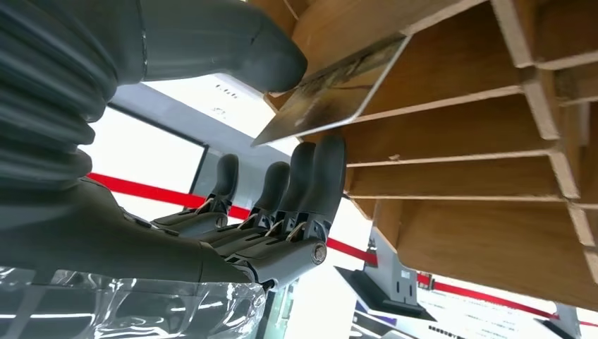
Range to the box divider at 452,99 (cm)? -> 9.7 centimeters
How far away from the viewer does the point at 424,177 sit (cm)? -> 14.3 centimeters
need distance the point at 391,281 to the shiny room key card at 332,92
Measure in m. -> 1.431 meters
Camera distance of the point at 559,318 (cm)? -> 266.0 centimeters
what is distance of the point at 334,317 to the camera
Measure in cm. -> 358.8 centimeters
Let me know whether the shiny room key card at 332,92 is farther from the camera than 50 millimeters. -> yes
